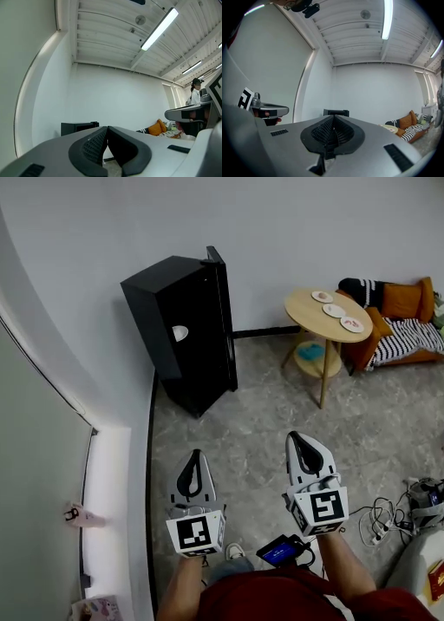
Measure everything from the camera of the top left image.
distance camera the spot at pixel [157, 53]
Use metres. Somewhere near 2.135 metres.
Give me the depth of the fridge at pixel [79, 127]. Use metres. The fridge at pixel [79, 127] sits about 0.766 metres away.
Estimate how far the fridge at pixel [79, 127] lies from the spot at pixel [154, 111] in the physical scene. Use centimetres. Straight line: 273.6 centimetres.
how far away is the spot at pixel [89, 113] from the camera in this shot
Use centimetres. Estimated at 163.0 centimetres.
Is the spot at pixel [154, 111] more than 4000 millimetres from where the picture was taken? no
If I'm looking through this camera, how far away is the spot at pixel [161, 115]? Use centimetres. Looks like 243.0 centimetres.
